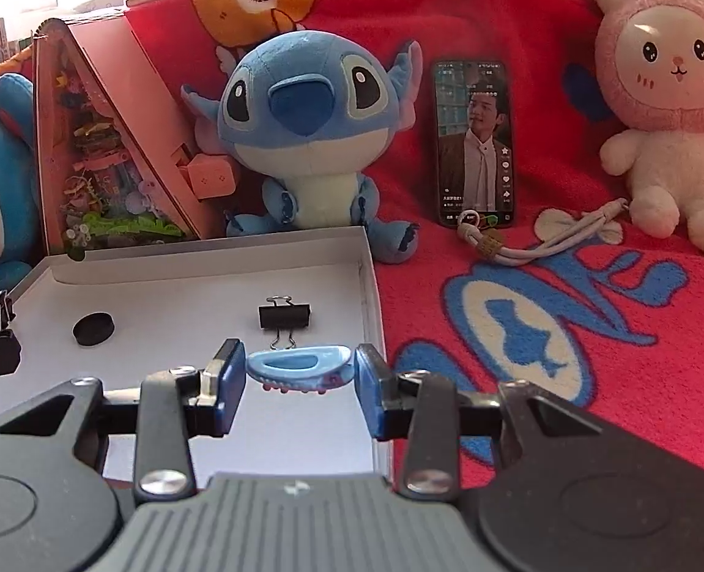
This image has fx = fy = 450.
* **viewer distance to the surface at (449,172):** 0.421 m
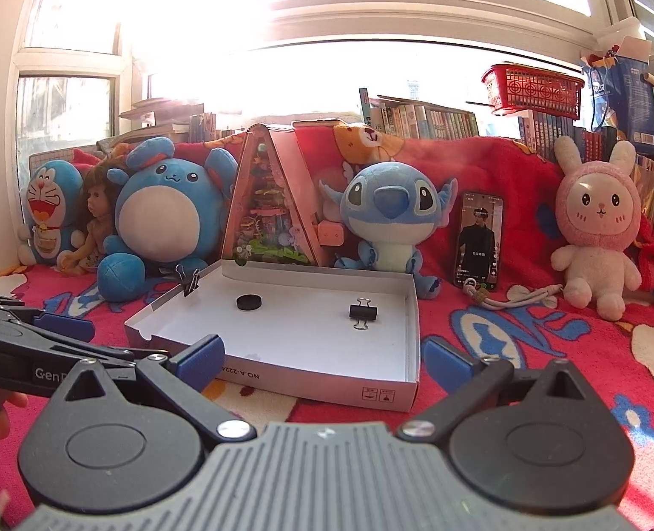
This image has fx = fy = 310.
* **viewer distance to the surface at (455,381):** 0.099 m
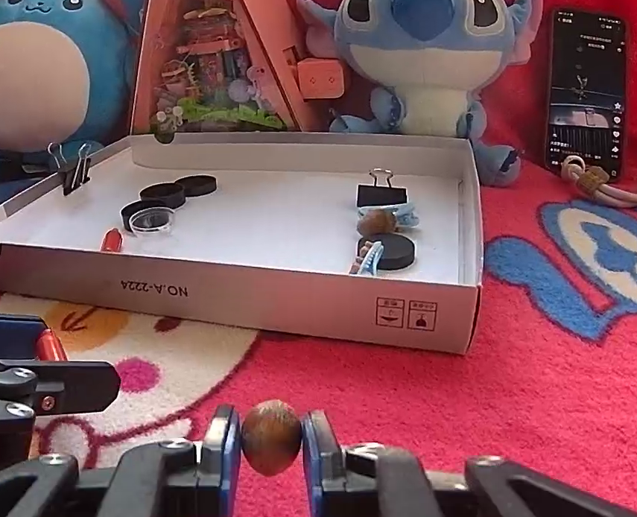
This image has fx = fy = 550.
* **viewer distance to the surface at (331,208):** 0.389 m
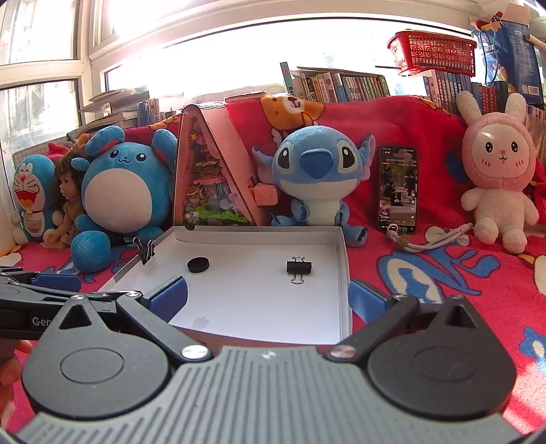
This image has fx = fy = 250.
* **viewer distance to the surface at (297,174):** 0.382 m
